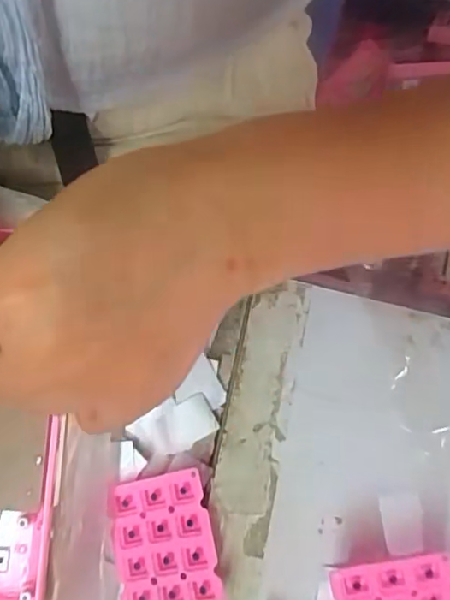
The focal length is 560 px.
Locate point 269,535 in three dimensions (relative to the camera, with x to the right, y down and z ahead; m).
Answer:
(0.020, 0.111, 0.272)

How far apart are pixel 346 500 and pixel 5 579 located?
0.518 ft

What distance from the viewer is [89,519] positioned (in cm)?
25.2

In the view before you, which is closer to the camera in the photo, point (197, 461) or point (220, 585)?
point (220, 585)

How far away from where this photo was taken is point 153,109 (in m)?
0.334

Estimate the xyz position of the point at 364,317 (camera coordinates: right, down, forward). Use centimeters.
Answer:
(7.0, 0.8, 28.8)

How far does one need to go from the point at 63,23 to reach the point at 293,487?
0.766 ft

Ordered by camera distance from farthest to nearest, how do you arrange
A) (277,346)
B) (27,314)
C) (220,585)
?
(277,346)
(220,585)
(27,314)

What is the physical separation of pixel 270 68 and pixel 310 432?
23.6 centimetres

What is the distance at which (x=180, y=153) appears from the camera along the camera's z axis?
185 mm

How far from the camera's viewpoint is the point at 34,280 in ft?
0.530

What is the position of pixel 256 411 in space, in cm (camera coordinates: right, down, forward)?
(1.5, 5.4, 27.7)

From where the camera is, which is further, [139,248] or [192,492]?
[192,492]

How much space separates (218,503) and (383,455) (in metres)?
0.084

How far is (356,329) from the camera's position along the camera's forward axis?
287 millimetres

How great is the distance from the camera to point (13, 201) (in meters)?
0.250

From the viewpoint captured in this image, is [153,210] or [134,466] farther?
[134,466]

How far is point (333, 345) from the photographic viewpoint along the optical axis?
28.6 cm

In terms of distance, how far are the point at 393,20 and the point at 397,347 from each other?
689 millimetres

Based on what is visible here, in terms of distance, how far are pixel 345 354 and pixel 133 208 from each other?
0.154 metres

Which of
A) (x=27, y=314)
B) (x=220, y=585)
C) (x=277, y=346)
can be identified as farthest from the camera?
(x=277, y=346)

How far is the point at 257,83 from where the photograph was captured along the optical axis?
367mm

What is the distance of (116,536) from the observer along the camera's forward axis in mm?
270
